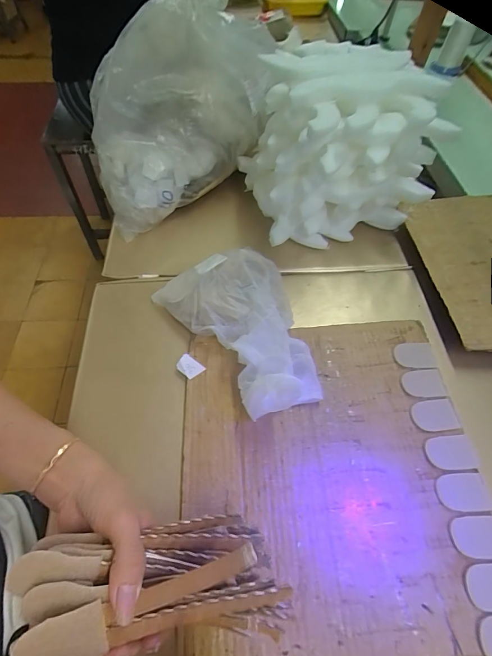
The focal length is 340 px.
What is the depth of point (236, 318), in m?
0.36
